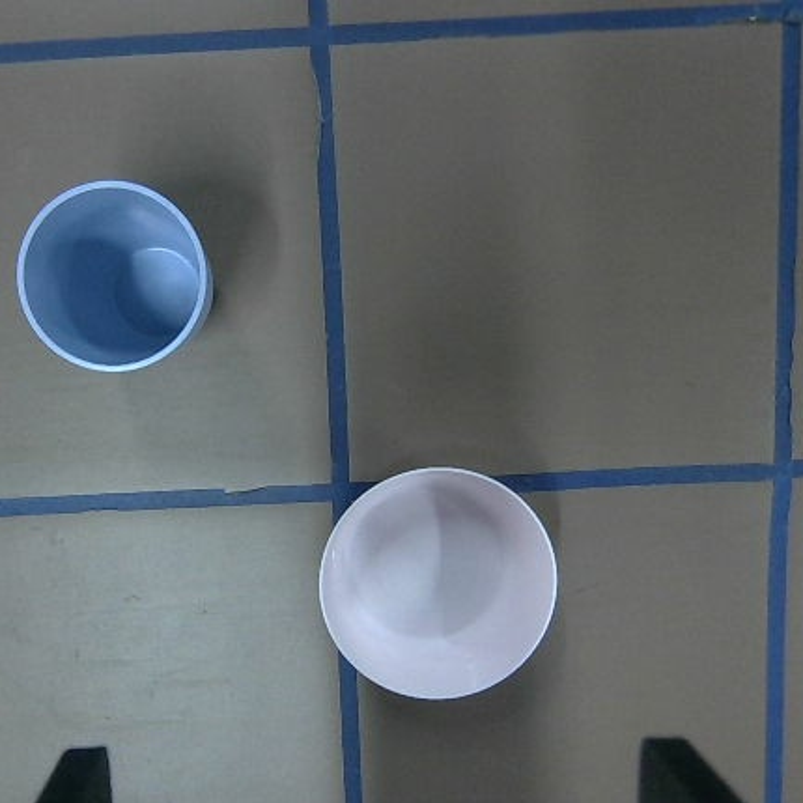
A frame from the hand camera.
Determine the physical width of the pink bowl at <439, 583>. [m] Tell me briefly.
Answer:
For the pink bowl at <439, 583>, the width is 0.121 m.
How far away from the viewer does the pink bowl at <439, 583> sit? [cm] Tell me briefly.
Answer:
In this image, the depth of the pink bowl at <439, 583> is roughly 47.9 cm.
